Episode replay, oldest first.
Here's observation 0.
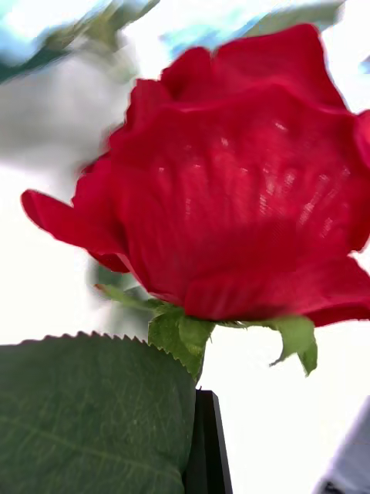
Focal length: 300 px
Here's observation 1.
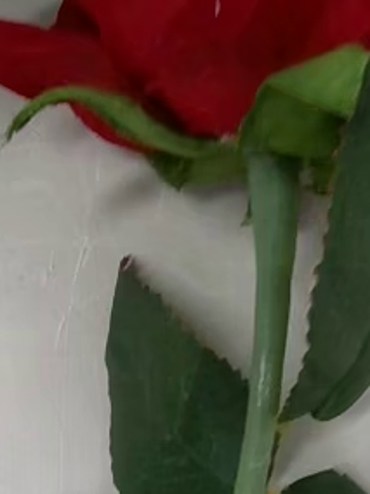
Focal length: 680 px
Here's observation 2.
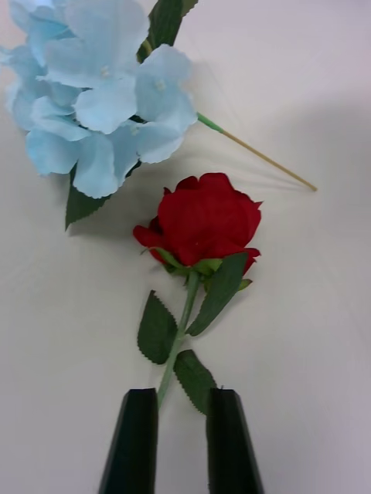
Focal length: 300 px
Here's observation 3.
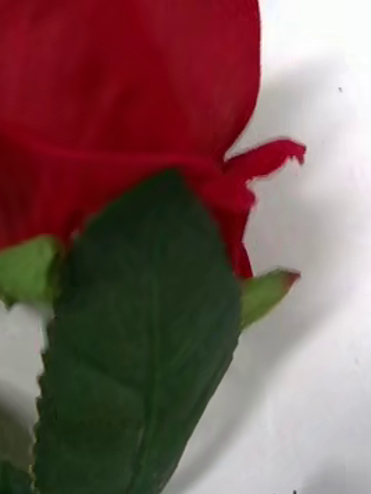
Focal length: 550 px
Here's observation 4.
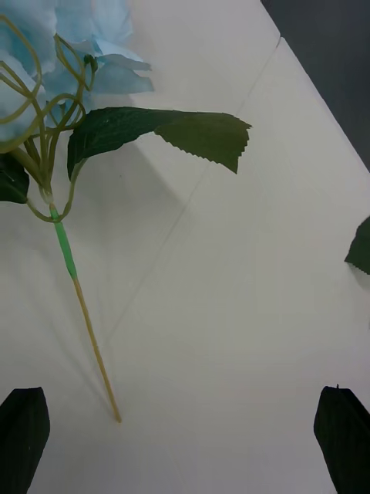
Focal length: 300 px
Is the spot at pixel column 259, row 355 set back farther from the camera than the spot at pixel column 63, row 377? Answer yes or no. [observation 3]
yes
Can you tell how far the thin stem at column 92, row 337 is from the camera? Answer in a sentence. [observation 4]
The thin stem at column 92, row 337 appears at a camera distance of 21.0 centimeters.
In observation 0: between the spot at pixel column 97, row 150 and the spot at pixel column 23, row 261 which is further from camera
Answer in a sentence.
Depth comparison of the spot at pixel column 97, row 150 and the spot at pixel column 23, row 261: the farther is the spot at pixel column 97, row 150.
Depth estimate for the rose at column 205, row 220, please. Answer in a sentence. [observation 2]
The camera's distance to the rose at column 205, row 220 comes out to 19.4 centimeters.
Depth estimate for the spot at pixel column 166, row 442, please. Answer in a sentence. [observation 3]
The z-distance from the camera to the spot at pixel column 166, row 442 is 7.6 centimeters.
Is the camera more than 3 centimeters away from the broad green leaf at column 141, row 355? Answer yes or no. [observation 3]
yes
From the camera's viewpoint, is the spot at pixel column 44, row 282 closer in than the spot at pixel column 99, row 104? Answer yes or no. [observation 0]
yes
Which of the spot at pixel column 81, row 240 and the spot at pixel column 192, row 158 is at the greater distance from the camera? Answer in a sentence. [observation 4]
Ranking the spot at pixel column 81, row 240 and the spot at pixel column 192, row 158 by depth, the farther comes out as the spot at pixel column 192, row 158.
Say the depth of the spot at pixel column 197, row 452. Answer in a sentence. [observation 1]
The picture puts the spot at pixel column 197, row 452 at a depth of 12.0 centimeters.
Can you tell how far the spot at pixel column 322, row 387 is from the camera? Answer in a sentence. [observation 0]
From the lens, the spot at pixel column 322, row 387 is about 36.8 centimeters away.
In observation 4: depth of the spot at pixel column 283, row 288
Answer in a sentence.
The estimated depth of the spot at pixel column 283, row 288 from the camera is 31.0 centimeters.
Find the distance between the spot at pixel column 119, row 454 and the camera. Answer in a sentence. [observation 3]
The spot at pixel column 119, row 454 sits 7.2 centimeters from the camera.
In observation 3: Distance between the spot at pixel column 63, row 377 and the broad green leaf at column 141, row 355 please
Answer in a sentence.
From the spot at pixel column 63, row 377 to the broad green leaf at column 141, row 355 it is 1.0 centimeters.
